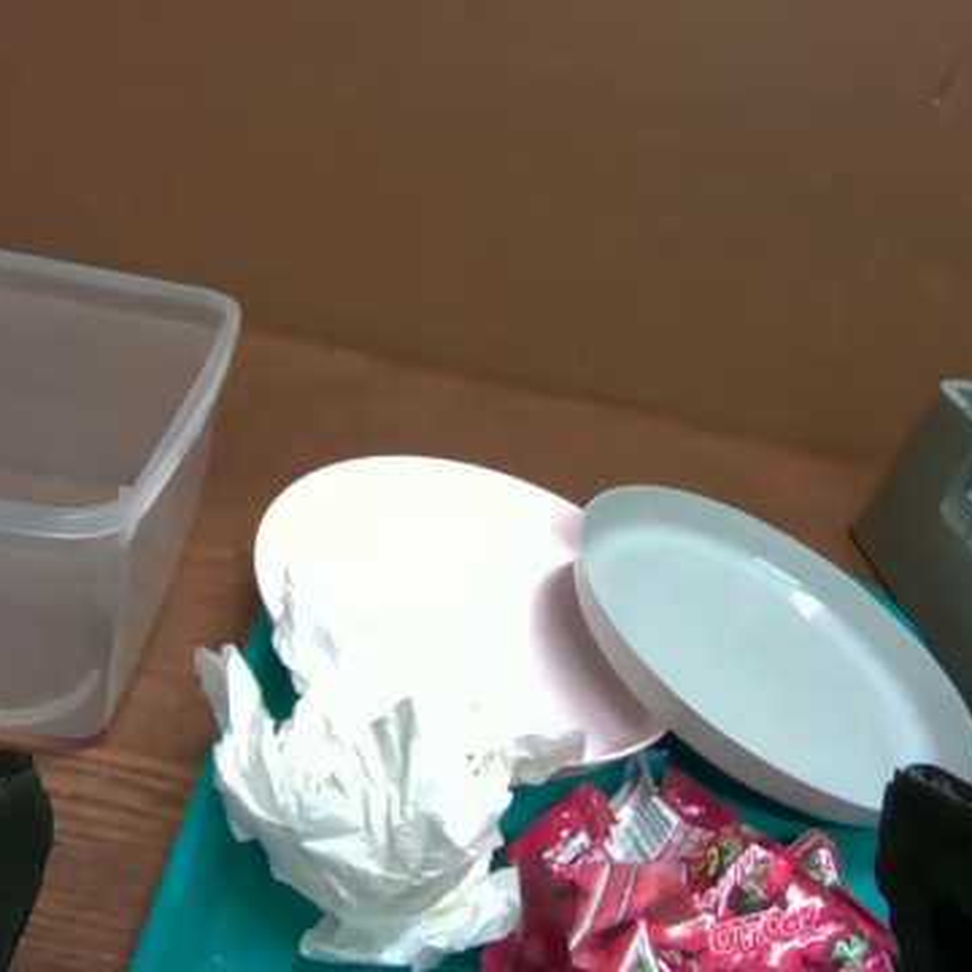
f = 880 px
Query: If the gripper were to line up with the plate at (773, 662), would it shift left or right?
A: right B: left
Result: A: right
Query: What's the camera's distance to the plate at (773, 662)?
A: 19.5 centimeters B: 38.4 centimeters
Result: B: 38.4 centimeters
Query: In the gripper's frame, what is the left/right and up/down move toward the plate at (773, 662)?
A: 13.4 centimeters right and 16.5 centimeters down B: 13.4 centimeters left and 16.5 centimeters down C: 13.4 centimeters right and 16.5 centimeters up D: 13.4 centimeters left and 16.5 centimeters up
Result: A: 13.4 centimeters right and 16.5 centimeters down
